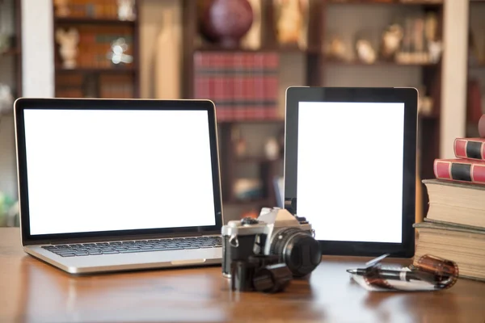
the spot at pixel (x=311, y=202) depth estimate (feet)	5.3
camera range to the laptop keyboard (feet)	5.2
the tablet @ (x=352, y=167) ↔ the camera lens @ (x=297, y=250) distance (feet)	0.7
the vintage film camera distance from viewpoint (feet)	4.8
